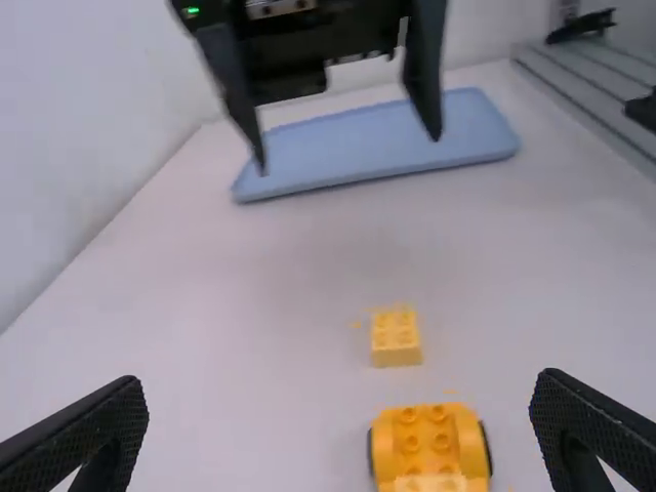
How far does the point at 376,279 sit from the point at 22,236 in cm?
43.4

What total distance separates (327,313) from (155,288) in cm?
20.7

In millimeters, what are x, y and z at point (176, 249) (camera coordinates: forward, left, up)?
(483, 194, 0)

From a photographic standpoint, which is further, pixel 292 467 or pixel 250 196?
pixel 250 196

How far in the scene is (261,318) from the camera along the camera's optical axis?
34.8cm

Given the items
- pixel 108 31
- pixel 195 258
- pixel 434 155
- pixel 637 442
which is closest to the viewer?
pixel 637 442

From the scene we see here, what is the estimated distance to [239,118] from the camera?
0.685 feet

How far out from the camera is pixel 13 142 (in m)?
0.484

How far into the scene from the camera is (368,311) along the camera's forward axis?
0.327 meters

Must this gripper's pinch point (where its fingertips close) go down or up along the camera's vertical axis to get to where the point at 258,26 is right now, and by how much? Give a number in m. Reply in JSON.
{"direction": "up", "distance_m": 0.163}

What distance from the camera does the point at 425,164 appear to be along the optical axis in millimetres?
485

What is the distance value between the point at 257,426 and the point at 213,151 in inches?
23.91

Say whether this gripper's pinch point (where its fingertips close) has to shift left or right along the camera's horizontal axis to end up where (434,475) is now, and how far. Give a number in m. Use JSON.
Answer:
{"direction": "right", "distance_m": 0.047}

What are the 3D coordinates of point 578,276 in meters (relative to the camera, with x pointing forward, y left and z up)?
(0.306, -0.186, -0.020)

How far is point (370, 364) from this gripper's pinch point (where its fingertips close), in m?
0.196

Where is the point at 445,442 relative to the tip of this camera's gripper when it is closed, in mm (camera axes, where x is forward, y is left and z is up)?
(112, -56, -66)

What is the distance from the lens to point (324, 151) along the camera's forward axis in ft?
2.021

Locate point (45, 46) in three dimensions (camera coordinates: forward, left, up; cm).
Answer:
(54.6, 40.1, 28.0)

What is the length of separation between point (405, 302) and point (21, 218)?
47.1cm

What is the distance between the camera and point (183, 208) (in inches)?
22.71

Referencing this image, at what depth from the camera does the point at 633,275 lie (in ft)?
0.963

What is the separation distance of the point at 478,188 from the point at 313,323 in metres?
0.246

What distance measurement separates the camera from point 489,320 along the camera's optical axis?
0.954ft

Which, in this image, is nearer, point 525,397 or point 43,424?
point 43,424

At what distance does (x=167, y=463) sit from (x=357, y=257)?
22.6cm

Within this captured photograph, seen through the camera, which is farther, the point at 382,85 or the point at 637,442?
the point at 382,85

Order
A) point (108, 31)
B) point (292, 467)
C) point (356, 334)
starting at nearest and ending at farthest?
point (292, 467) → point (356, 334) → point (108, 31)
